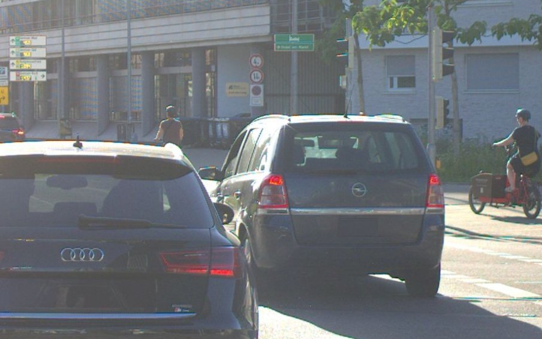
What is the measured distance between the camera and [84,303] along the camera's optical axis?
932cm

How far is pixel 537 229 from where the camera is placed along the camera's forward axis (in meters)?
32.9

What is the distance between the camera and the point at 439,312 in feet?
57.5

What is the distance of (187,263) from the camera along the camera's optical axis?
9554 millimetres

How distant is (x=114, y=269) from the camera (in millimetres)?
9316

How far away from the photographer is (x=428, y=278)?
17566mm

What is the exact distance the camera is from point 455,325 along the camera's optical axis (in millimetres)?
16336

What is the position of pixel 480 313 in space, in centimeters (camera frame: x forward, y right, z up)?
(1751, 177, -121)

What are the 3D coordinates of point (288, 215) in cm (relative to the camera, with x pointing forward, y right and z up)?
(1686, 14, -38)

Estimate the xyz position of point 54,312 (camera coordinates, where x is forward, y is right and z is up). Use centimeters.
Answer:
(939, -99, -65)

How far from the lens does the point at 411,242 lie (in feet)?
56.4

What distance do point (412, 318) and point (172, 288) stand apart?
8.00 m

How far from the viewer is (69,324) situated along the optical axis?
930 cm

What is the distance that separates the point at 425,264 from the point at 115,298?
7.98 meters

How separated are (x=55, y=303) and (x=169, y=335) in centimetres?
53

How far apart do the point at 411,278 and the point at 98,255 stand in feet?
27.3

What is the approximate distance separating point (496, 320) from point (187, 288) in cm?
805
